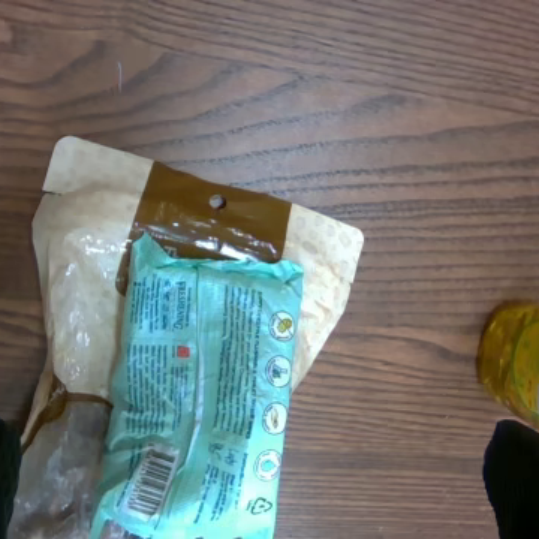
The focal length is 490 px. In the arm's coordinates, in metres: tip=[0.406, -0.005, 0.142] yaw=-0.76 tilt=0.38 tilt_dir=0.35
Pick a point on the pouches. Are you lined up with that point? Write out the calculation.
Pouches: pixel (199, 373)
Spot straight below the gripper: (197, 321)
Offset right in the image ≈ 0.001 m
Offset up in the image ≈ -0.021 m
Image right, in the arm's axes = (cos(yaw), sin(yaw)) = (cos(-0.76), sin(-0.76)) = (0.725, -0.689)
Image up, in the arm's axes = (-sin(yaw), cos(yaw)) = (0.689, 0.725)
Move = offset right · image right + offset up · image up = 0.001 · (0.725, -0.689) + (-0.021) · (0.689, 0.725) = (-0.014, -0.016) m
Goal = tip + move = (0.406, -0.005) + (-0.014, -0.016) = (0.392, -0.021) m
Length of the move = √((-0.014)² + (-0.016)²) = 0.021 m
Lined up (within 0.02 m)? 0.021 ≥ 0.02, so no
